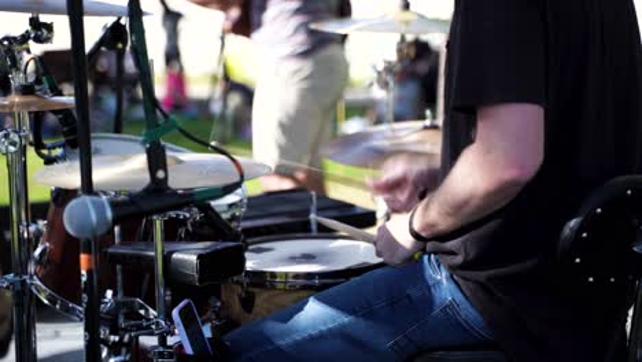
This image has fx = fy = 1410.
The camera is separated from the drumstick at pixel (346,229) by 3182 mm.
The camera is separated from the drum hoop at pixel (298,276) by 3269 mm.
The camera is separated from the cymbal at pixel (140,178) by 2983 mm.
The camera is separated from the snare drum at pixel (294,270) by 3285 mm.
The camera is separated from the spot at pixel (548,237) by 2701 mm.
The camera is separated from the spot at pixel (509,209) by 2690 mm.
